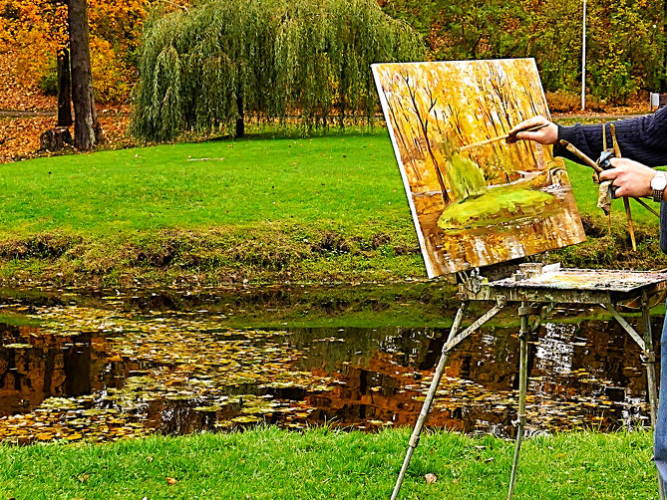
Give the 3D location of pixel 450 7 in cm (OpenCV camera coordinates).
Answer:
(364, -756, 3230)

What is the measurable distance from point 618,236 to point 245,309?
5.24 meters

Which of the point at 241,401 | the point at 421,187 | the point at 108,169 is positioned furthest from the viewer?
the point at 108,169

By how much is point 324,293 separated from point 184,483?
717 centimetres

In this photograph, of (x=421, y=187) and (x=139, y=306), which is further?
(x=139, y=306)

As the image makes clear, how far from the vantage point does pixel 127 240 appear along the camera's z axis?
13.6 metres

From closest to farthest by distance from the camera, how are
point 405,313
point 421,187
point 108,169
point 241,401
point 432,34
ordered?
point 421,187, point 241,401, point 405,313, point 108,169, point 432,34

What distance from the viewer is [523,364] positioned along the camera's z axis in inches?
186

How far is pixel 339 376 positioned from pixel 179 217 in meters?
5.66

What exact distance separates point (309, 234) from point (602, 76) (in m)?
19.7

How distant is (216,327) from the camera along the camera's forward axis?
35.7 ft

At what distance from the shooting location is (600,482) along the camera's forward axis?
214 inches

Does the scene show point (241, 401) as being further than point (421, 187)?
Yes

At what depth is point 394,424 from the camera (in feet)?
25.4

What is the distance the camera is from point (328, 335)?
35.0 feet

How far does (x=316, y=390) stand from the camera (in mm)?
8646

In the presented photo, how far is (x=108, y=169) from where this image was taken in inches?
663

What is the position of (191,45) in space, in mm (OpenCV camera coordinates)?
(-2644, -3826, 19372)

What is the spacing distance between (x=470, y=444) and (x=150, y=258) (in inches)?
312

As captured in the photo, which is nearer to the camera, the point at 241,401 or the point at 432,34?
the point at 241,401

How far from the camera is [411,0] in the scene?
32877 mm

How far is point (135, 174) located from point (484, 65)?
1186 centimetres

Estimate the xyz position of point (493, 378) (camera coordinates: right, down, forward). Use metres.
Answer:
(1.40, 1.14, 9.06)
